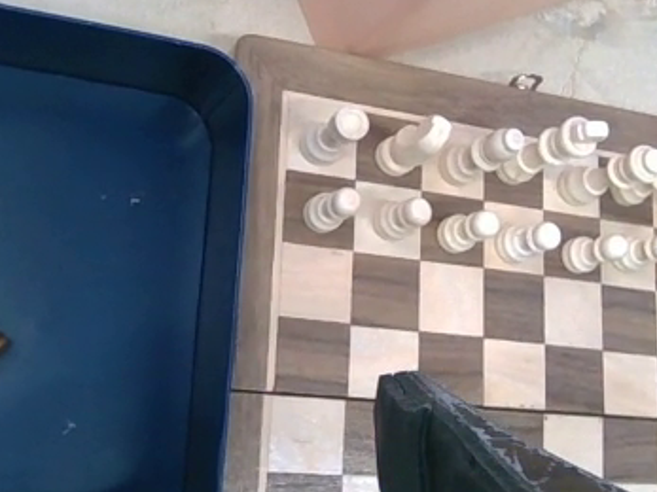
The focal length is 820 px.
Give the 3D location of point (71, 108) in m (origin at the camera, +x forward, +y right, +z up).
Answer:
(0.315, -0.103, 0.055)

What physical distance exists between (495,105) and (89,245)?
0.616 ft

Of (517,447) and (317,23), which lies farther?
(317,23)

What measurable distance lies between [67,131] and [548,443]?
0.237m

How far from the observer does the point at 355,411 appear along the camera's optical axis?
0.320 meters

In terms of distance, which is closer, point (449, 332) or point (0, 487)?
point (0, 487)

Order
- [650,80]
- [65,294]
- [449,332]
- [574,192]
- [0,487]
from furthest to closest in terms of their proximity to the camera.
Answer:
[650,80] → [574,192] → [449,332] → [65,294] → [0,487]

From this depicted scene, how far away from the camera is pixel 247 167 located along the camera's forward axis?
0.928 feet

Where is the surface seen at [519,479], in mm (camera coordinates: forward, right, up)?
(97, 22, -27)

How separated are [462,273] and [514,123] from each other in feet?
0.245

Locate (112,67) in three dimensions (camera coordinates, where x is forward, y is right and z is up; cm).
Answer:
(30.4, -8.3, 6.8)

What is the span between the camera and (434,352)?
0.339 metres

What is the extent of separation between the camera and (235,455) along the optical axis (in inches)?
11.71

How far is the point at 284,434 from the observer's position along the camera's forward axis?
30.7cm

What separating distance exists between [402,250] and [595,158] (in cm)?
11.2

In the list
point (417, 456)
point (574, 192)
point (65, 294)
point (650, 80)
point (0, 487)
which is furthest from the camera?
point (650, 80)

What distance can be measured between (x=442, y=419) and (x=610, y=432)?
0.901ft

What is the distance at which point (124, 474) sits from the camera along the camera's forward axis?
0.986ft

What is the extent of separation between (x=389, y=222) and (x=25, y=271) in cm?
14.3

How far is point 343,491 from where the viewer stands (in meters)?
0.313

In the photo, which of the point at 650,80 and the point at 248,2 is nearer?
the point at 248,2

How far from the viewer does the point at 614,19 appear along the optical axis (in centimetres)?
44.5

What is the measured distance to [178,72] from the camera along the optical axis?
1.002 ft
